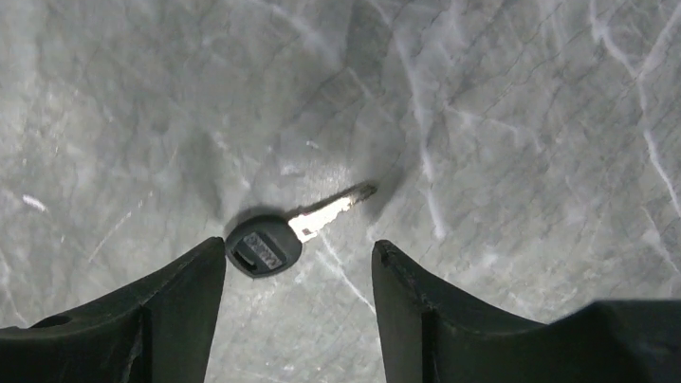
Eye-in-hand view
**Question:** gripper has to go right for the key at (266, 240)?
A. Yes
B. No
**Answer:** B

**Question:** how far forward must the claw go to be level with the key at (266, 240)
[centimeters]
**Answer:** 0.7 centimeters.

